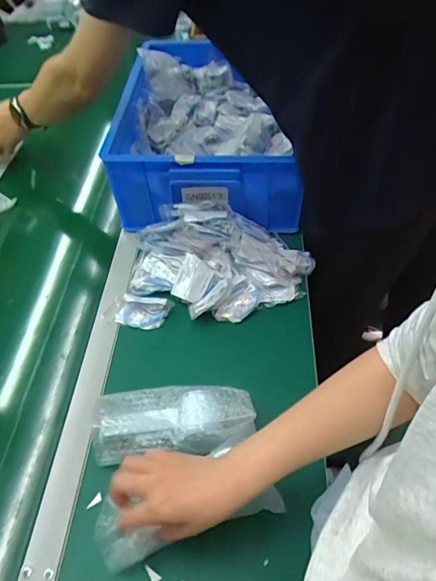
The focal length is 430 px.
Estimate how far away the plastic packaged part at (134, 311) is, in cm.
68.5
